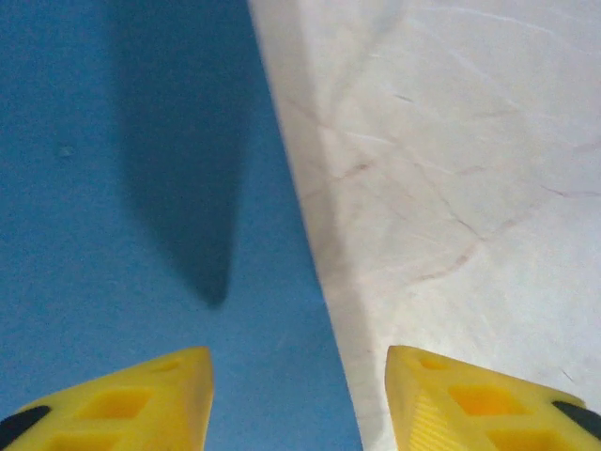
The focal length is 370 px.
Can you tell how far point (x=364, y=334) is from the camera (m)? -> 0.125 m
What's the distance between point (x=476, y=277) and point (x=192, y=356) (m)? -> 0.106 m
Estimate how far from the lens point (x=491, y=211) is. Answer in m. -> 0.131 m
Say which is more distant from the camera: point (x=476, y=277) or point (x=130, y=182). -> point (x=476, y=277)
